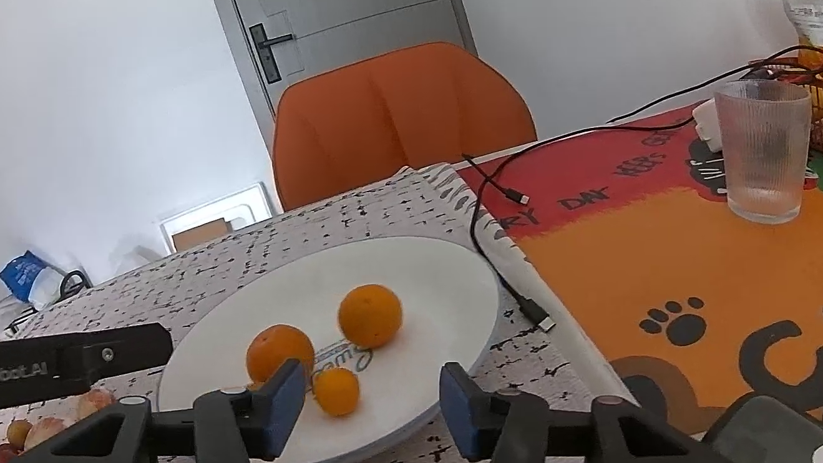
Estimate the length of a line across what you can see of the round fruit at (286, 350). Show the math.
Physical size ≈ 3.9 cm
Edges: (246, 359), (313, 345)
Apparent size = √((313 − 246)² + (359 − 345)²) = 68 px
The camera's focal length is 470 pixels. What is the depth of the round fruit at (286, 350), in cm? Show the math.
Distance = focal length × physical size ÷ apparent size = 470 × 3.9 ÷ 68 = 27.0 cm
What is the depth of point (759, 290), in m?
0.213
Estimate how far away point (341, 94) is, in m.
0.826
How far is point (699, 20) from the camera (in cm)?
54.6
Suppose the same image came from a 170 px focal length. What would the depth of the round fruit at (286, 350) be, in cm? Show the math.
Distance = focal length × physical size ÷ apparent size = 170 × 3.9 ÷ 68 = 9.8 cm
